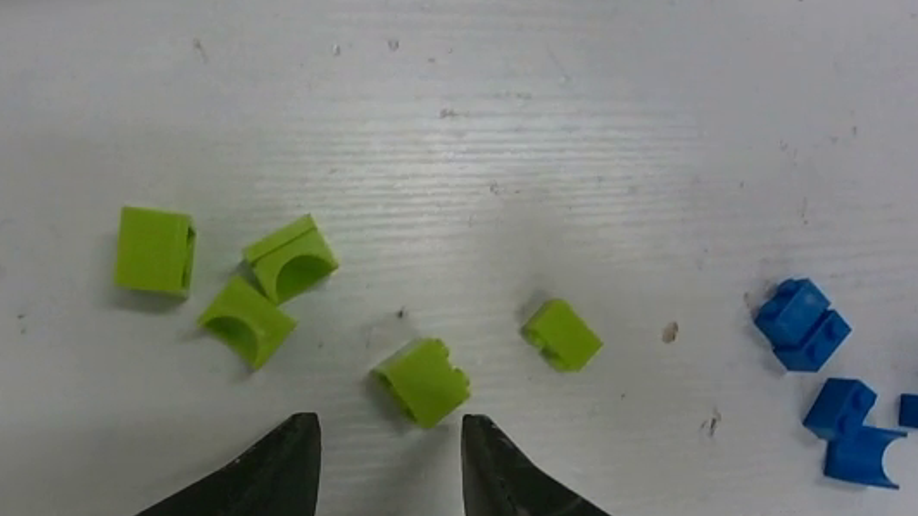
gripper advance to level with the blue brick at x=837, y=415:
0.017 m.
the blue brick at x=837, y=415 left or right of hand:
Right.
